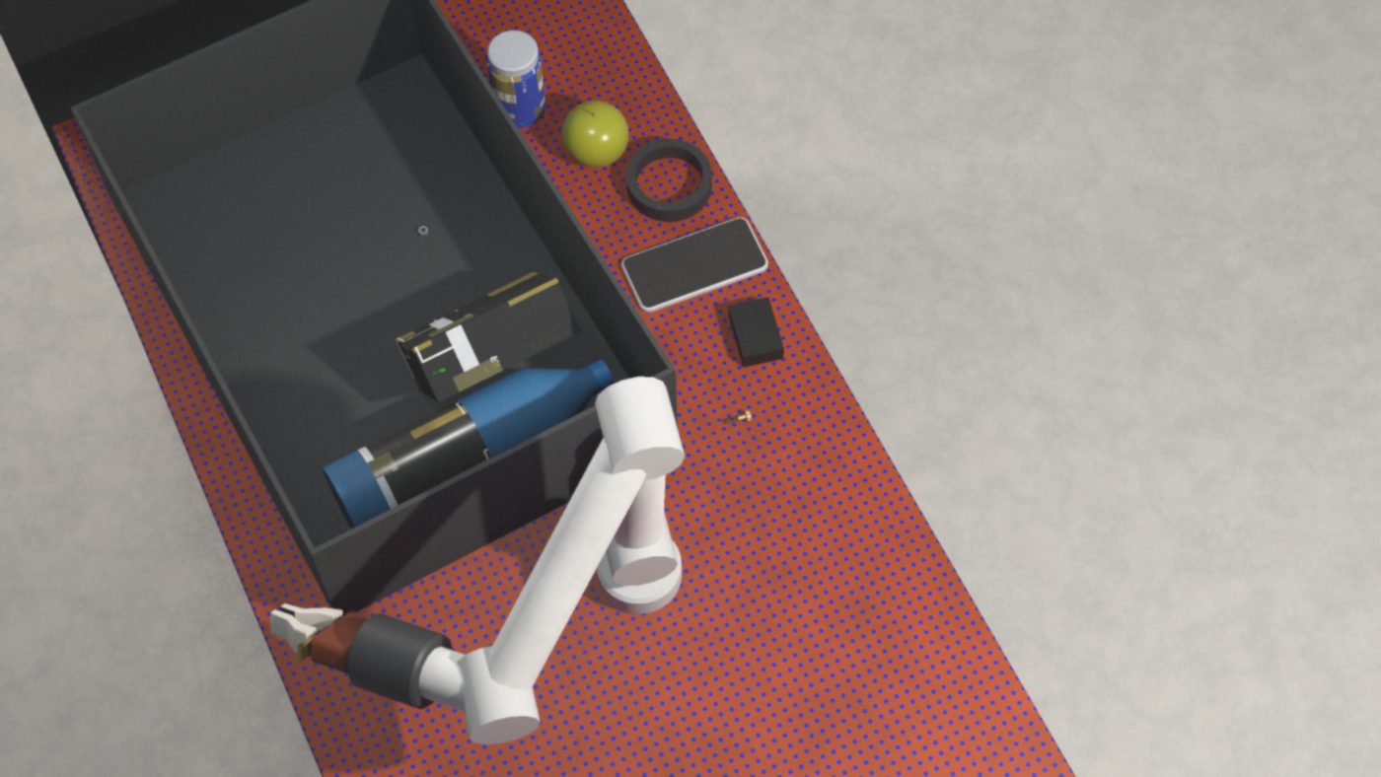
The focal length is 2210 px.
The phone @ (x=693, y=264) — depth? A rough figure will do. Reply in plain English.
Roughly 245 centimetres from the viewpoint.
How far would I have to move to get from the spot at (x=256, y=376) to the bottle @ (x=460, y=438) in a straight line? A rough figure will do. Reply in plain English.
They're about 28 centimetres apart.
From the camera, how far is the spot at (x=1339, y=612)? A rough figure will do. Reply in plain English.
296 centimetres.
How much distance separates the camera from the block @ (x=756, y=331)? A rough figure will do. Reply in plain English.
239 centimetres or so.
What's the distance to the bottle @ (x=460, y=438) from the camera position? A rough figure will do. Reply in plain English.
Close to 226 centimetres.
From this vantage point, how far off is the spot at (x=256, y=376)? A rough figure will do. Reply in plain English.
It's about 239 centimetres away.
please estimate depth for the spot at (x=245, y=61)
A rough figure will do. Reply in plain English.
About 244 centimetres from the camera.
